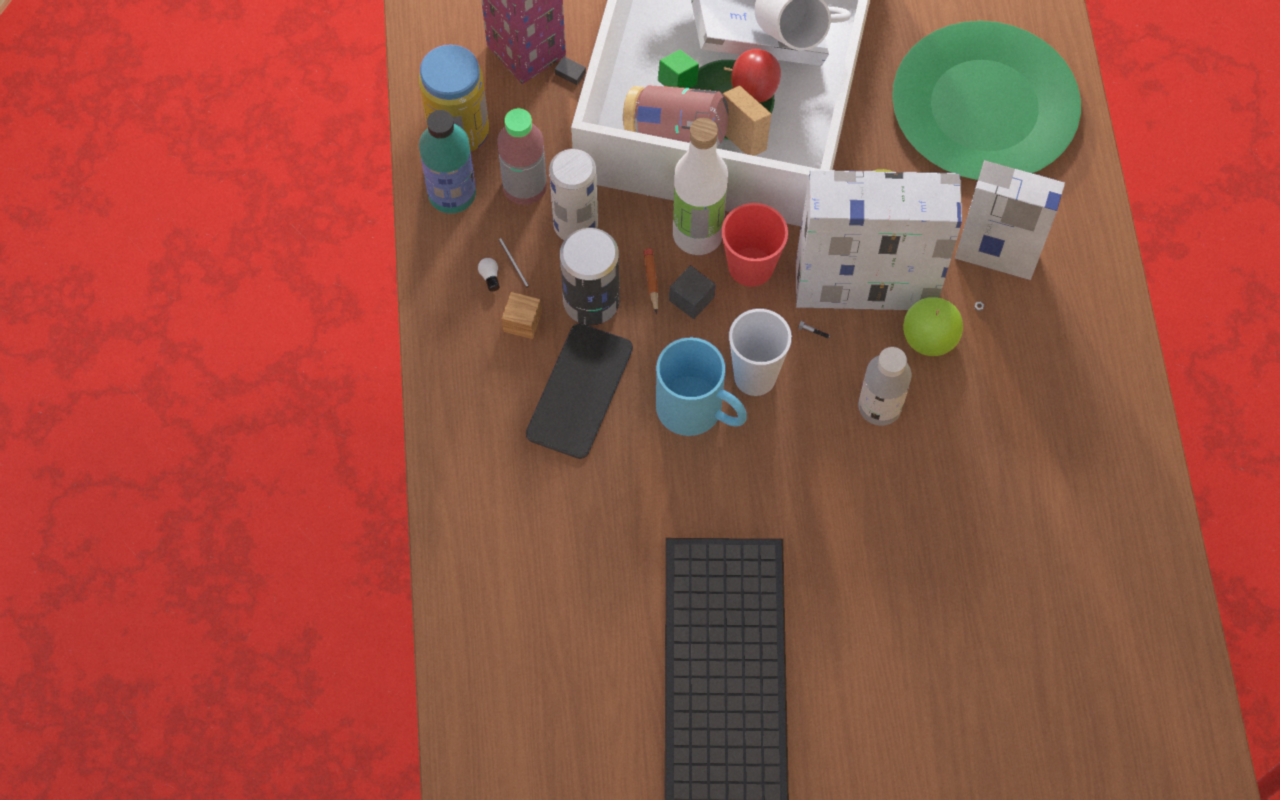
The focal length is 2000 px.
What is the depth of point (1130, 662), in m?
2.168
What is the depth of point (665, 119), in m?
2.330
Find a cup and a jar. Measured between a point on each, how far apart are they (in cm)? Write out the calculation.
Cup: at (753, 242), depth: about 236.4 cm
Jar: at (455, 90), depth: about 230.7 cm
Offset across the image: about 38.6 cm
Depth offset = 236.4 - 230.7 = 5.7 cm
Total distance = sqrt(offset across the image^2 + depth offset^2) = sqrt(38.6^2 + 5.7^2) = 39.0 cm
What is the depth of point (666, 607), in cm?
218.0
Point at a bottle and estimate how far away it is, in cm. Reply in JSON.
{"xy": [885, 387], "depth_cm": 219.9}
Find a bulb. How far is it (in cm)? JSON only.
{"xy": [489, 273], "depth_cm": 234.0}
